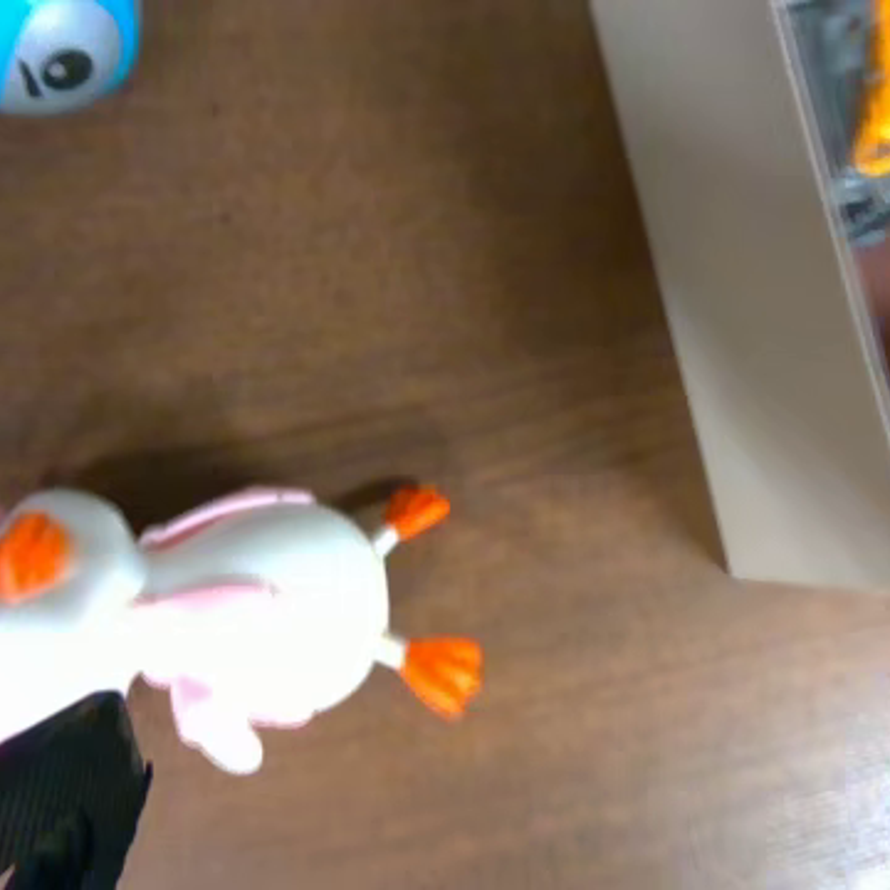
please estimate depth for the blue ball
Answer in a sentence.
Answer:
The camera sees the blue ball at a depth of 18.7 centimeters.
up or down in the picture so the gripper points at the blue ball
Answer in a sentence.
Answer:
In the camera picture, the jaws need to travel toward the blue ball by going up.
How far left/right must the TCP travel to sit in line with the blue ball? Answer in a sentence.
Answer:
In the left-right direction, the blue ball is displaced from the claw by 11.7 centimeters to the left.
